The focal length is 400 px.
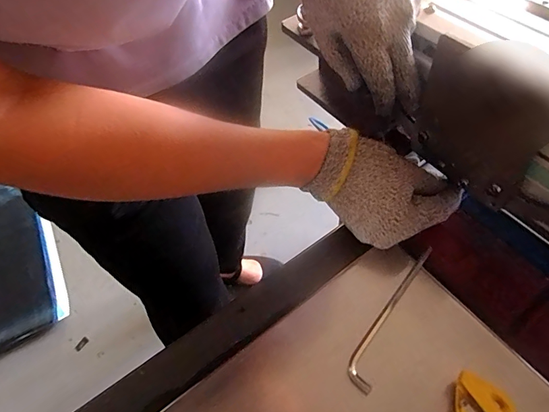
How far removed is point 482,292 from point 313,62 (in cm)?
52.7

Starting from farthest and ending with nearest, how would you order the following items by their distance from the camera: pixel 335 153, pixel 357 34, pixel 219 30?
pixel 219 30
pixel 335 153
pixel 357 34

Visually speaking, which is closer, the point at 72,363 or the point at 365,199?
the point at 365,199

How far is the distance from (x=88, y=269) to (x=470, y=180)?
3.707 ft

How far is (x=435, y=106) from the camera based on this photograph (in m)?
0.301

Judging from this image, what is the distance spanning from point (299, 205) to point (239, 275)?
265 millimetres

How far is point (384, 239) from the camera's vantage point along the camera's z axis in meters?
0.302

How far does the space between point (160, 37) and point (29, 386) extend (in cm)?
100.9

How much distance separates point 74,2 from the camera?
0.208m

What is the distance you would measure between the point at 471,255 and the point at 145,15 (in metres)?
0.303

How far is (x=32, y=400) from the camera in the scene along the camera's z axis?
99.9 centimetres

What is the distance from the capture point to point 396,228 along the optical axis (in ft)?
0.954

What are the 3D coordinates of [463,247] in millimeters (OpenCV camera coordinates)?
(158, 33, 320)

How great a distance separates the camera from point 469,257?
0.316 meters

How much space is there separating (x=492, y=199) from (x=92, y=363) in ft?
3.352

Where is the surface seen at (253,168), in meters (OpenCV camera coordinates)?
(-0.014, -0.028, 0.279)

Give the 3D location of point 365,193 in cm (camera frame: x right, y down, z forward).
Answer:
(6.9, -1.0, 29.0)

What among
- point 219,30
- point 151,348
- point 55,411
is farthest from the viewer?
point 151,348

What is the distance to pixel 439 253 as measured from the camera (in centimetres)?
32.1

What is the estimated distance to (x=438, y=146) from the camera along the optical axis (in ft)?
1.042

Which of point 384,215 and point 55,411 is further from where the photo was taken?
point 55,411

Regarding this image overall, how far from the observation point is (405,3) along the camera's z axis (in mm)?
243

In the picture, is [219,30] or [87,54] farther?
[219,30]
